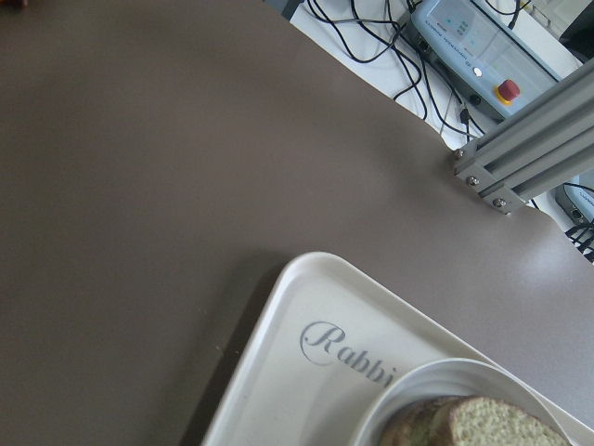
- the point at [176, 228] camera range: 9.7 inches.
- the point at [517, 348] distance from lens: 13.1 inches.
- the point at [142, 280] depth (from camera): 8.9 inches.
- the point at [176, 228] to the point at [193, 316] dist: 2.0 inches.
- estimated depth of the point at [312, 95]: 13.4 inches.
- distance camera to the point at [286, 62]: 13.4 inches.
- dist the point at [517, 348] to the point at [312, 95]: 10.0 inches.
